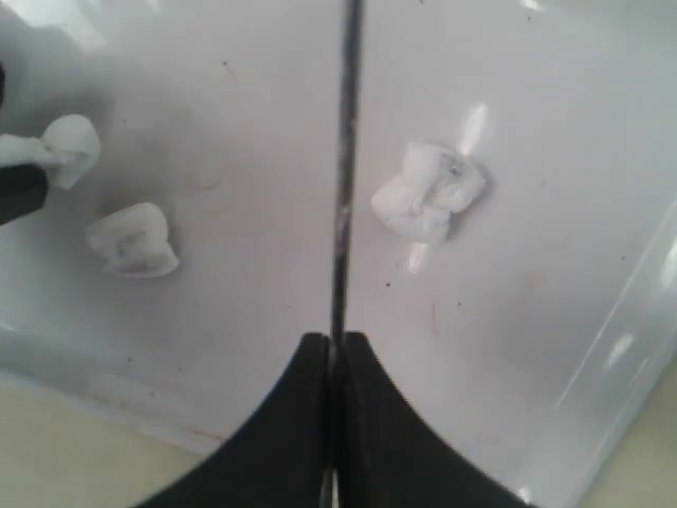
[INFO] which farther the spot at (x=394, y=475) or the spot at (x=550, y=276): the spot at (x=550, y=276)
[INFO] camera range to the spot at (x=588, y=268): 172 millimetres
[INFO] camera-to-spot at (x=656, y=310) distance: 172 millimetres
[INFO] depth to the spot at (x=464, y=130): 162 millimetres
